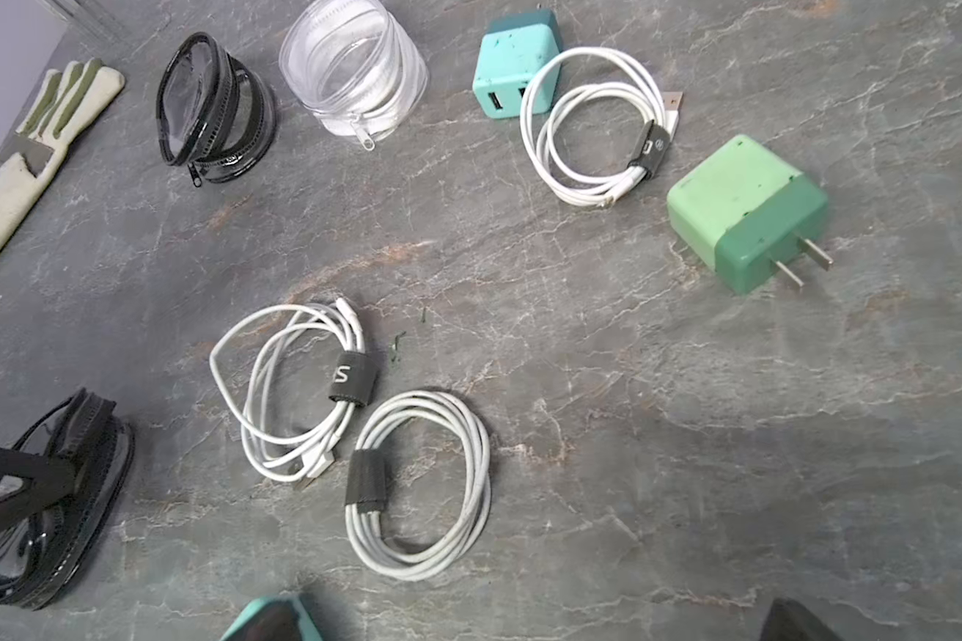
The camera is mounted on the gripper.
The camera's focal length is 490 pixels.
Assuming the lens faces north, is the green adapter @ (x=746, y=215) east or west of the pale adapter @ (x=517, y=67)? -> east
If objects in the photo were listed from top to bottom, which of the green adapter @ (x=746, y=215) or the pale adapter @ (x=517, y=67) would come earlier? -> the pale adapter
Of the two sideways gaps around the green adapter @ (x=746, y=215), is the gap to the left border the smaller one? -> no
